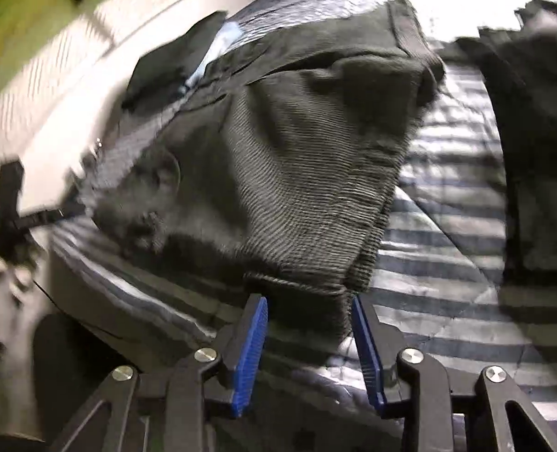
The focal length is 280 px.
[request] What is the range offset of point x=433, y=98 behind point x=358, y=308 in centimetres? Number only.
[reply] 9.5
[request] What is the range offset of point x=305, y=40 behind point x=154, y=280 in centimetres? Number only.
[reply] 6.6
[request] What is the range offset of point x=341, y=6 behind point x=199, y=284 in centimetres? Number only.
[reply] 23.0
[request] What is the depth value of the pants at x=298, y=167 in centimetres? Number only.
[reply] 21.3
